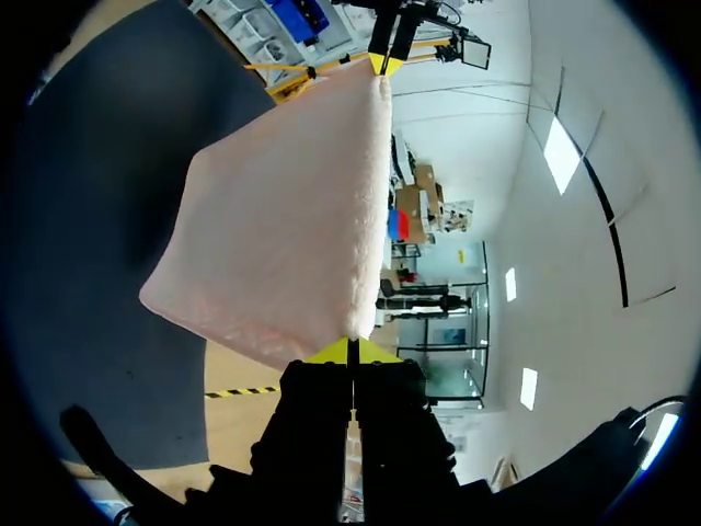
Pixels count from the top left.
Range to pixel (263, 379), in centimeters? 143.8 centimeters
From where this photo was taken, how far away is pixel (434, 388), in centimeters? 409.9 centimeters
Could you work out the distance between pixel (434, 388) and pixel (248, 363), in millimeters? 4140 millimeters
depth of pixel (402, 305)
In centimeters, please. 284.7 centimeters
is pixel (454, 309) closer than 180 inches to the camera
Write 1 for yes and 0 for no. 1
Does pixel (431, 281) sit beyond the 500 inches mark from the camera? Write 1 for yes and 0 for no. 0
